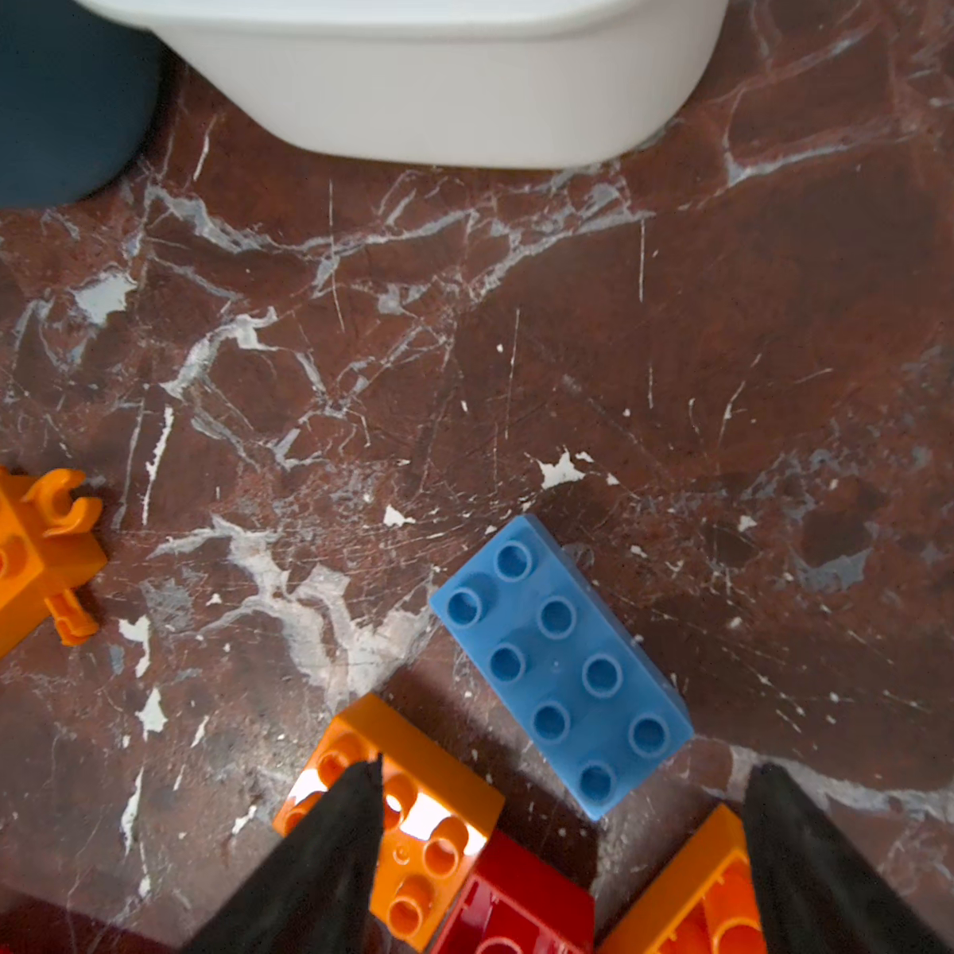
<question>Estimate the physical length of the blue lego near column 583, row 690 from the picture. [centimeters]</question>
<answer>6.2 centimeters.</answer>
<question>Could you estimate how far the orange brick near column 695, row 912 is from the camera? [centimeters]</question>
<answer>12.3 centimeters.</answer>
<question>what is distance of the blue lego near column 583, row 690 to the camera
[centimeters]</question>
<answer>12.6 centimeters.</answer>
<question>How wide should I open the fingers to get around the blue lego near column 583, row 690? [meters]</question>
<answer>0.032 meters.</answer>
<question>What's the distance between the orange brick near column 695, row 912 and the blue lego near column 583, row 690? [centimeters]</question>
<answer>5.3 centimeters.</answer>
